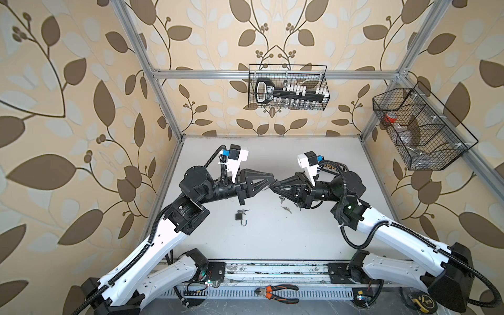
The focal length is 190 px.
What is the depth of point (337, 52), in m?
0.873
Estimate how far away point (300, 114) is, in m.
1.139
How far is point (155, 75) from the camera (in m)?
0.939
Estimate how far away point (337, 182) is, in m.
0.503
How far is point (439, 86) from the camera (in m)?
0.741
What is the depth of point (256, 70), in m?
0.936
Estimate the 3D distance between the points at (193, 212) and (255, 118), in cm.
79.1
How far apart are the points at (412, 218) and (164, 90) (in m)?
1.363
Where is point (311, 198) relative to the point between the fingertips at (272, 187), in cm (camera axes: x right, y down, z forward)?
10.0, 2.6, -2.8
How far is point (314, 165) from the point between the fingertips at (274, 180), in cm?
11.5
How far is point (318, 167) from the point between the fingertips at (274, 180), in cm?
12.8
